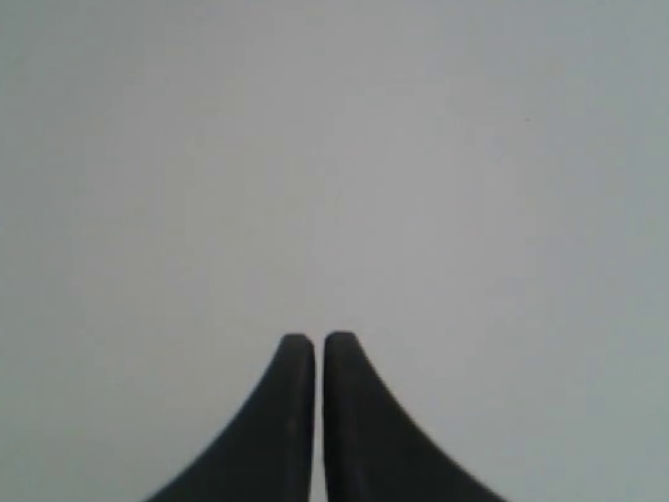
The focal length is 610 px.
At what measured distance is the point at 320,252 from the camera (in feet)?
1.455

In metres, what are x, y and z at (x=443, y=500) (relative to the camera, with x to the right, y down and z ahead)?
(0.011, 0.026, 0.068)

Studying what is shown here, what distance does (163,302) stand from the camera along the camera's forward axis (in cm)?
43.7

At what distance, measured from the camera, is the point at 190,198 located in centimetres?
43.7

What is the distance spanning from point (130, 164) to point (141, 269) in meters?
0.075

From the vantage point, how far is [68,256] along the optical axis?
0.435 metres

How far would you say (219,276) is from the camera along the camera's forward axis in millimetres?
439

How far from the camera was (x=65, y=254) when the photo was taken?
435mm

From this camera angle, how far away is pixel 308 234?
0.443 metres

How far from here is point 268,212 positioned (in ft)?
1.447

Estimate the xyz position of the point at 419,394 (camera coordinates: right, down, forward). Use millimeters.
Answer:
(61, 102, 451)

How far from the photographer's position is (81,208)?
1.425 feet

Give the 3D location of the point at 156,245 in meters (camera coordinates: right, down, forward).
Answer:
(-0.126, -0.004, 0.437)
